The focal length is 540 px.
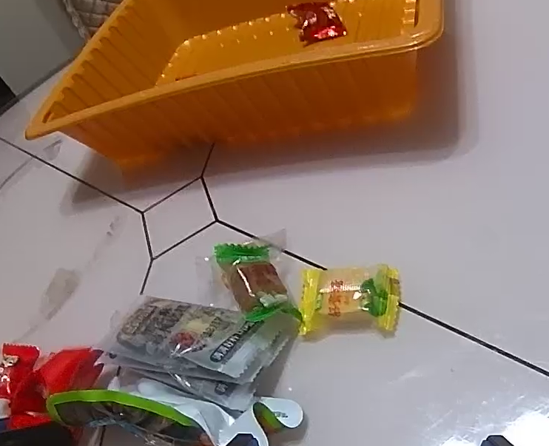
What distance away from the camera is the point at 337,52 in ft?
0.849

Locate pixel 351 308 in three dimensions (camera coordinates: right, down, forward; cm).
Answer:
(3.2, 3.6, 23.0)

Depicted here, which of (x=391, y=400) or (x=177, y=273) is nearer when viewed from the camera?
(x=391, y=400)

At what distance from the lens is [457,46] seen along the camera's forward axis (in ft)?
1.110

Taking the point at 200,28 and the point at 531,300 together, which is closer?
the point at 531,300

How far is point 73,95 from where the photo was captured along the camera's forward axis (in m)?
0.385

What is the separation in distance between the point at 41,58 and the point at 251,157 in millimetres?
1282

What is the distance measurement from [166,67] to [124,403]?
32.8 cm

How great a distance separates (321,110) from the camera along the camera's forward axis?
314 millimetres

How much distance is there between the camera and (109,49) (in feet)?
1.383

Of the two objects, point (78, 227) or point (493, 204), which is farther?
point (78, 227)

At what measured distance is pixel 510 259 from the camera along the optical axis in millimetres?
228

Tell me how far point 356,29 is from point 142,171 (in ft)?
0.599

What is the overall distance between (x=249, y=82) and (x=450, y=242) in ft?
0.451

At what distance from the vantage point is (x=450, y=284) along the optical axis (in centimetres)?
23.2

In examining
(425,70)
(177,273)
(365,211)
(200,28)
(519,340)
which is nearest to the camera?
(519,340)

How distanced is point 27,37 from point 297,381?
4.622 ft

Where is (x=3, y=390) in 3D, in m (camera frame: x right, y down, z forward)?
(-0.162, 0.089, 0.285)

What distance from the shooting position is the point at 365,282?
233mm

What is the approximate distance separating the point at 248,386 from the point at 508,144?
17.8cm

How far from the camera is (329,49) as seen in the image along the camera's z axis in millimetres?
262

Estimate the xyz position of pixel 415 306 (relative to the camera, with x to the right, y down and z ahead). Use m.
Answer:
(0.061, 0.036, 0.232)

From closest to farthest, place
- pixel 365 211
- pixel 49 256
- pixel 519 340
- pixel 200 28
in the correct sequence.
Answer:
pixel 519 340, pixel 365 211, pixel 49 256, pixel 200 28
